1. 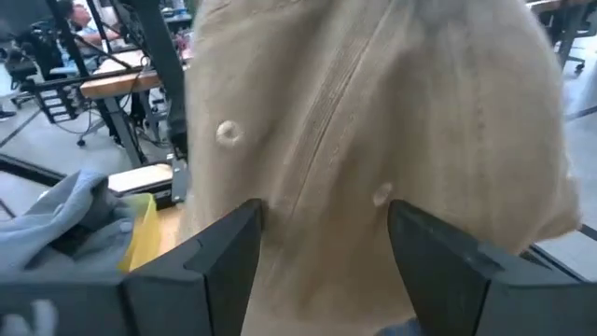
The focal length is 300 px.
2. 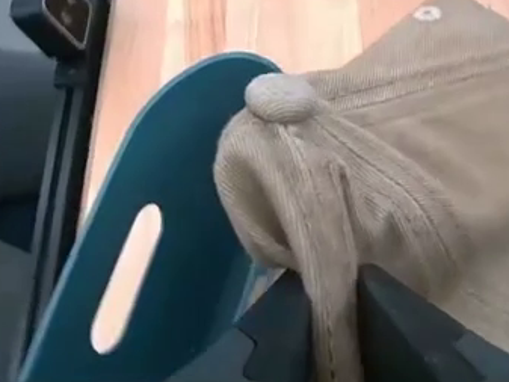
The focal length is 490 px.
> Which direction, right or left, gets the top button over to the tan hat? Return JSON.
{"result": "right"}
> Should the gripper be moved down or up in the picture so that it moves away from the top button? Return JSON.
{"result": "down"}
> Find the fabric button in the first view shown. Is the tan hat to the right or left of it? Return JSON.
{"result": "right"}
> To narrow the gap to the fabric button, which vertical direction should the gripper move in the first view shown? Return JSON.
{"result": "up"}
